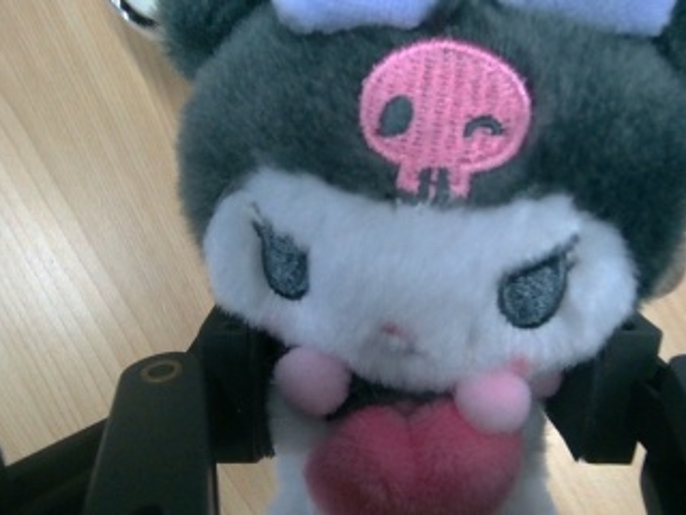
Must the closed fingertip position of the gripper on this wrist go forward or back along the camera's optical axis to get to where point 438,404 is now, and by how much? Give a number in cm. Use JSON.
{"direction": "back", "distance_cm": 4.2}

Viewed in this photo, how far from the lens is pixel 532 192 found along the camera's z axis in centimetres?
5.7

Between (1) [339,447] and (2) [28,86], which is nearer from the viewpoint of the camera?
(1) [339,447]

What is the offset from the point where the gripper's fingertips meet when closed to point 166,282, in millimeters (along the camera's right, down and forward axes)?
(-118, 8, 168)

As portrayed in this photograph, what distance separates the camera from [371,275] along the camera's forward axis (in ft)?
0.20

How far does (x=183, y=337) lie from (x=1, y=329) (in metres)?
0.11

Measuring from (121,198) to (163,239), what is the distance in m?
0.04

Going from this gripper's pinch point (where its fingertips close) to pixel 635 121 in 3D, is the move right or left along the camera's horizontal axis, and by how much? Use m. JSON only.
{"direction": "right", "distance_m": 0.021}

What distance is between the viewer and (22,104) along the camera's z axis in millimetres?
285

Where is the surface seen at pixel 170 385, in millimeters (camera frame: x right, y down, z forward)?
(-25, 18, 68)

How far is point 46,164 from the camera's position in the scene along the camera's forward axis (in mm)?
283

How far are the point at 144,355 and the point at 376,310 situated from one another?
9.96 inches

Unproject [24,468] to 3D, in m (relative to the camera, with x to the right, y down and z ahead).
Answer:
(-0.042, 0.028, 0.062)

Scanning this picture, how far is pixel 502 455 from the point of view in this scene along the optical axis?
0.07 meters

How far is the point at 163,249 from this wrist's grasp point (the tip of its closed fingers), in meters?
0.21

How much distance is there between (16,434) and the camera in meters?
0.28

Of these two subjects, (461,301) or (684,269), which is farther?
(684,269)

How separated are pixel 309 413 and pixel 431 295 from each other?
28 mm

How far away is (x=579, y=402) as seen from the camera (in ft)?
0.25

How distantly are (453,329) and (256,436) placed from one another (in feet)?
0.13

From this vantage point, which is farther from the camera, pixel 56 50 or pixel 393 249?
pixel 56 50

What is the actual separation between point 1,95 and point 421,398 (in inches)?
12.91

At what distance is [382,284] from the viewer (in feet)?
0.20

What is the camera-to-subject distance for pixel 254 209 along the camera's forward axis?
0.06 m

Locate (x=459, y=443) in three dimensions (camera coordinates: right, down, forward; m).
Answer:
(0.017, 0.027, 0.066)
